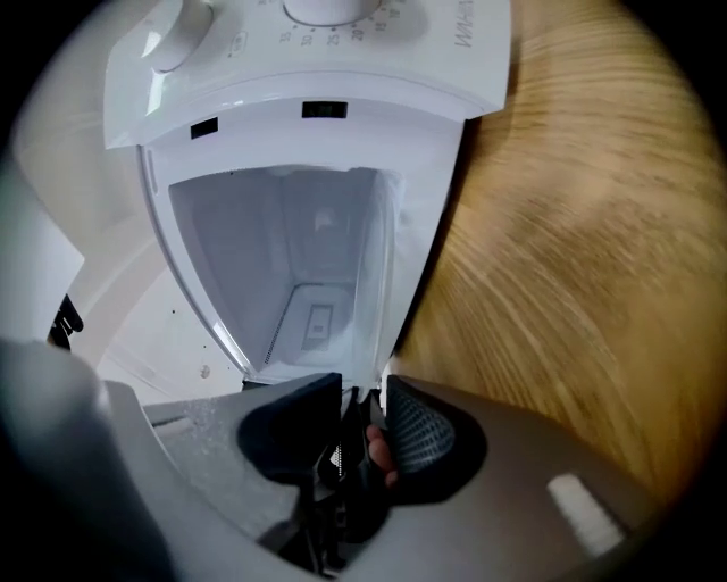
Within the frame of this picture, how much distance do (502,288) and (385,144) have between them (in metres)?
0.106

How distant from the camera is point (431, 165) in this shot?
90 millimetres

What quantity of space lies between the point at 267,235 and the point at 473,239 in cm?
35.5

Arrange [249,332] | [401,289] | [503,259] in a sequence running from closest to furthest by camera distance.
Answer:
[503,259], [401,289], [249,332]

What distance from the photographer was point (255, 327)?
0.260 meters

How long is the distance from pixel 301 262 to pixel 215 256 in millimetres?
281

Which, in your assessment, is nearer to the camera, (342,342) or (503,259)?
(503,259)

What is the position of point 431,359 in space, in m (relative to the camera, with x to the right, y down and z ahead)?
(0.063, 0.066, 0.151)

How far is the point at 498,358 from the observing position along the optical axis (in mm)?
77

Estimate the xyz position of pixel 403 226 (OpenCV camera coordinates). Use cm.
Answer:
(2.8, -4.6, 11.6)

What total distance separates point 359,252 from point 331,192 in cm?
16.3

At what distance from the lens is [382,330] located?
0.610ft

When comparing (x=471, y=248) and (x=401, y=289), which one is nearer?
(x=471, y=248)

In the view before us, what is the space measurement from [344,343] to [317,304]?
0.456ft

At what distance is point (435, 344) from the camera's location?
14.6 cm

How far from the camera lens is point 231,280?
0.192 m

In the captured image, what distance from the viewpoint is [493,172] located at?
78 mm

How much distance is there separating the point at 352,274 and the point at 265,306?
0.244 meters

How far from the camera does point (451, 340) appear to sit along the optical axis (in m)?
0.123

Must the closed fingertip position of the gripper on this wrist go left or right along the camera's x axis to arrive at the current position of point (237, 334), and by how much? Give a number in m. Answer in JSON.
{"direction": "left", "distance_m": 0.172}

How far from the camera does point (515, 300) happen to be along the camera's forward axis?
0.070m

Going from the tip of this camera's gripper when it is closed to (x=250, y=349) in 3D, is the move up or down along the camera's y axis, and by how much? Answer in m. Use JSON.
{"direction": "down", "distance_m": 0.042}

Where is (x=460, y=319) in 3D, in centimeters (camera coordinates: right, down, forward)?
(7.0, 2.1, 11.5)

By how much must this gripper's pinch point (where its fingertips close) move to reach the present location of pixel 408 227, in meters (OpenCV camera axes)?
(0.039, -0.098, 0.011)

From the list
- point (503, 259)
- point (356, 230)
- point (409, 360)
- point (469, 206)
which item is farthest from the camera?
point (356, 230)

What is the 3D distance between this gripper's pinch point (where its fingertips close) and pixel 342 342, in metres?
0.259

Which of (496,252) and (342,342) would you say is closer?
(496,252)
